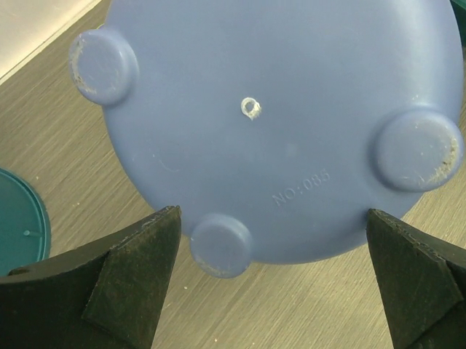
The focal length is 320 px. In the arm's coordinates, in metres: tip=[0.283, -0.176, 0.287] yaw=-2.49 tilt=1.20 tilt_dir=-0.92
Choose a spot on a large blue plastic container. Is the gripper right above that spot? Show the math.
Large blue plastic container: at (279, 102)
Spot straight below the gripper: (272, 213)
Offset right in the picture ≈ 0.003 m
Offset up in the picture ≈ 0.043 m
Picture right, in the arm's axes = (cos(yaw), sin(yaw)) = (cos(-2.49), sin(-2.49)) = (-0.795, -0.606)
Picture up, in the arm's axes = (-sin(yaw), cos(yaw)) = (0.606, -0.795)
Move = offset right × picture right + offset up × picture up = 0.003 × (-0.795, -0.606) + 0.043 × (0.606, -0.795) = (0.024, -0.036) m
Target = tip + move = (0.283, -0.176) + (0.024, -0.036) = (0.307, -0.212) m
Distance to move = √(0.024² + (-0.036)²) = 0.043 m
Lined up (within 0.02 m)? 0.043 ≥ 0.02, so no
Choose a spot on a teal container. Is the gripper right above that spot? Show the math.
Teal container: at (9, 218)
Spot straight below the gripper: (272, 213)
Offset right in the picture ≈ -0.332 m
Offset up in the picture ≈ 0.043 m
Picture right, in the arm's axes = (cos(yaw), sin(yaw)) = (cos(-2.49), sin(-2.49)) = (-0.795, -0.606)
Picture up, in the arm's axes = (-sin(yaw), cos(yaw)) = (0.606, -0.795)
Move = offset right × picture right + offset up × picture up = -0.332 × (-0.795, -0.606) + 0.043 × (0.606, -0.795) = (0.290, 0.167) m
Target = tip + move = (0.283, -0.176) + (0.290, 0.167) = (0.573, -0.009) m
Distance to move = √(0.290² + 0.167²) = 0.335 m
Lined up (within 0.02 m)? 0.335 ≥ 0.02, so no
